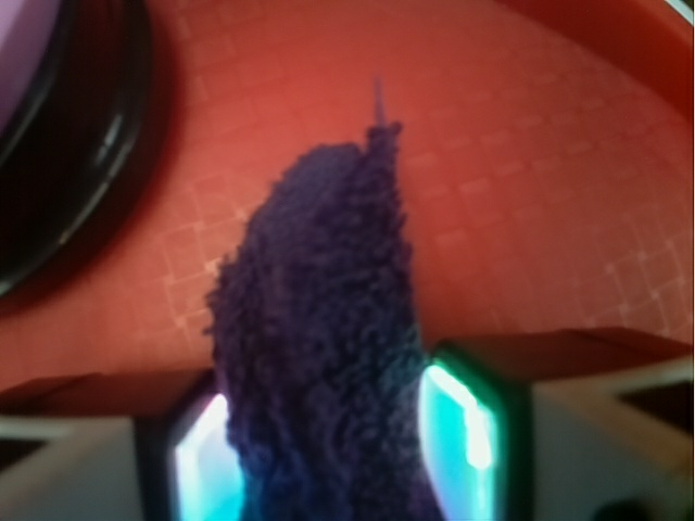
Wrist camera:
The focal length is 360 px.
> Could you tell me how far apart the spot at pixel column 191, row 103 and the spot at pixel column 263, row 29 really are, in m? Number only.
0.022
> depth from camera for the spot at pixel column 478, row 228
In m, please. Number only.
0.069
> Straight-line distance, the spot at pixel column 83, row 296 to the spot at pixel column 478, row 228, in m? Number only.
0.078
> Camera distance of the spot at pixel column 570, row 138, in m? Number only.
0.071
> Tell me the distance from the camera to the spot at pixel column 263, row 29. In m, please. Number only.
0.074
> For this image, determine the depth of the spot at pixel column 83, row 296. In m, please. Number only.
0.067
